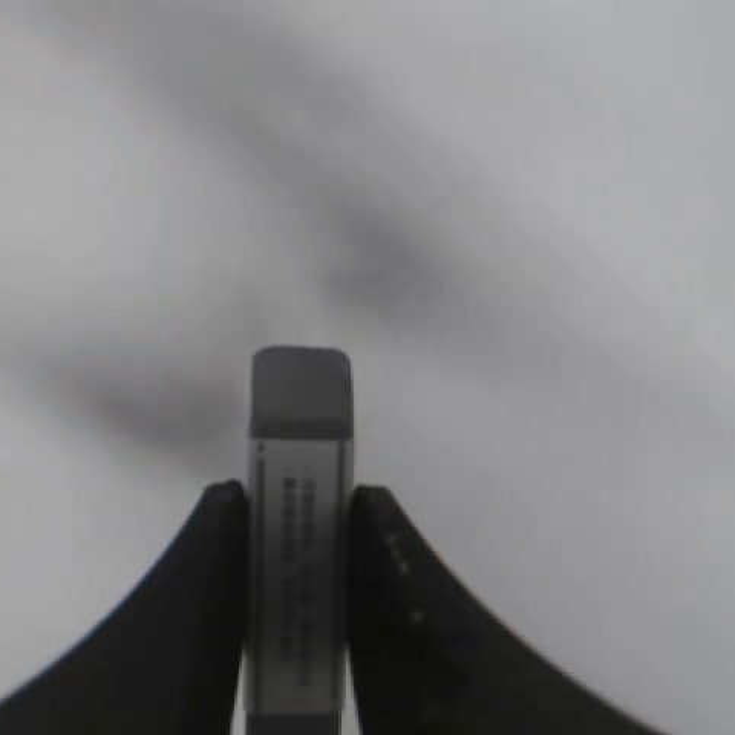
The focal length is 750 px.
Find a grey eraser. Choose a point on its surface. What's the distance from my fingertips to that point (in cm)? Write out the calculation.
Where the fingertips would meet: pixel (297, 563), depth ~ 12.0 cm
Grey eraser: pixel (302, 383), depth ~ 11.2 cm
Ahead = object depth - fingertip depth = 11.2 - 12.0 = -0.8 cm
Right of the fingertips ~ 0.1 cm
Down from the fingertips ~ -2.9 cm
Straight-line distance = sqrt(ahead**2 + right**2 + down**2) = sqrt((-0.8)**2 + 0.1**2 + (-2.9)**2) = 3.0 cm
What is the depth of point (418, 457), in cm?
19.4
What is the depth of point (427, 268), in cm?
18.2
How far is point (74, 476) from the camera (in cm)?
18.3
